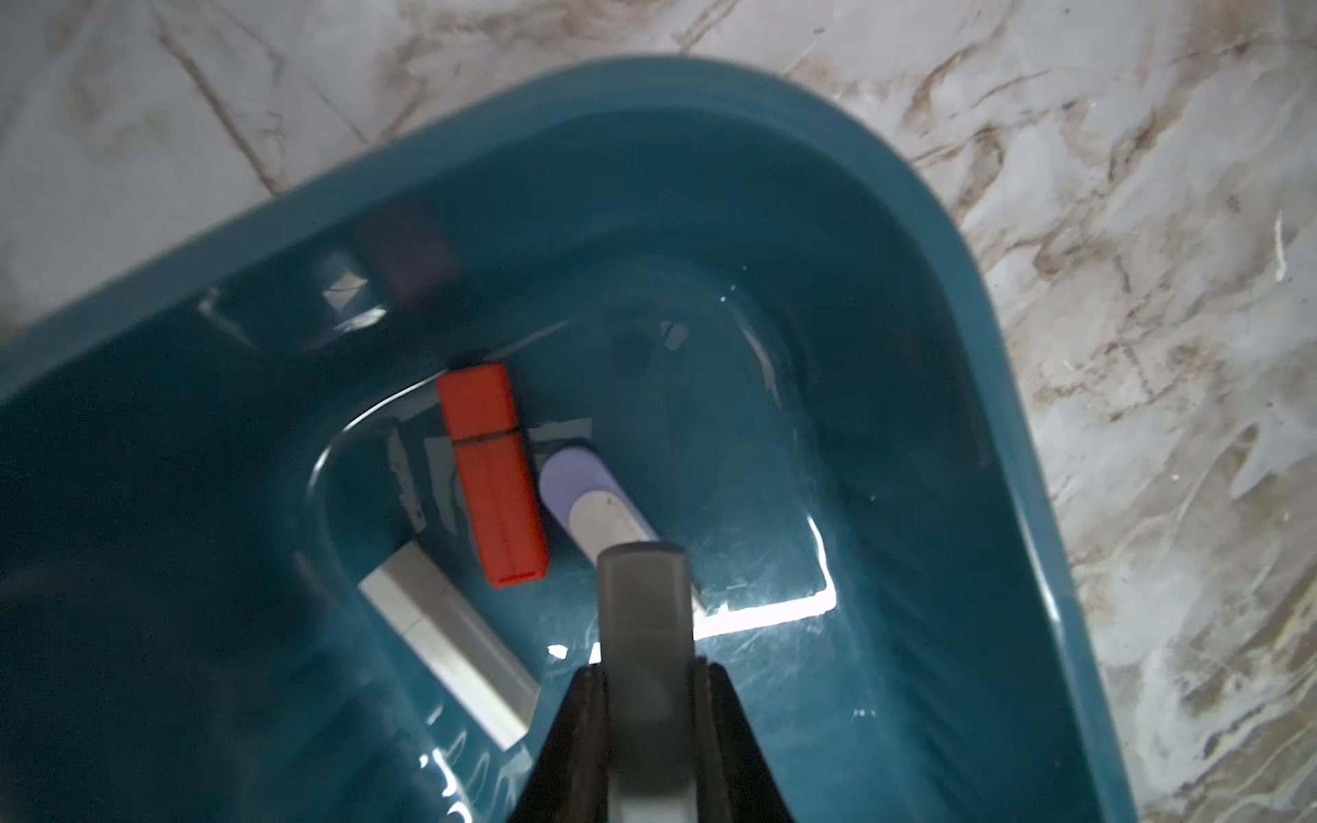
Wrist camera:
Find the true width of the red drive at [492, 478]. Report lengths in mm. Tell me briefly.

Probably around 17 mm.

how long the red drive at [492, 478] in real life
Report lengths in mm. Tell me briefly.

54 mm, roughly.

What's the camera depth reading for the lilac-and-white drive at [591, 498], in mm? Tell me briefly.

Looks like 119 mm.

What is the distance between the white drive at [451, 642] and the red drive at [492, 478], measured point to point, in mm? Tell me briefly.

About 42 mm apart.

